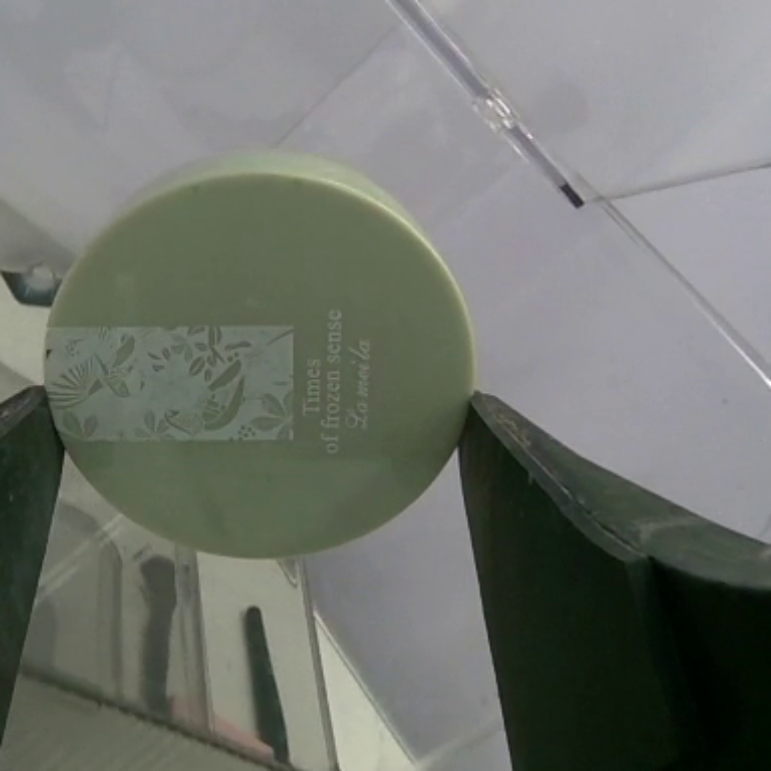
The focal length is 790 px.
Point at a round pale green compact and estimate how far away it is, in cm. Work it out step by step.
Location: (266, 360)
Edge pixels: (117, 506), (407, 216)
Size in the image = sqrt((407 - 117)^2 + (506 - 216)^2) = 410 px
Physical size ≈ 7.2 cm
Depth = focal length * physical size / size in the image = 790 * 7.2 / 410 = 13.9 cm
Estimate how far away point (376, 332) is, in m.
0.133
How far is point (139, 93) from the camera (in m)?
0.553
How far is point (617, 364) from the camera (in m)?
0.585
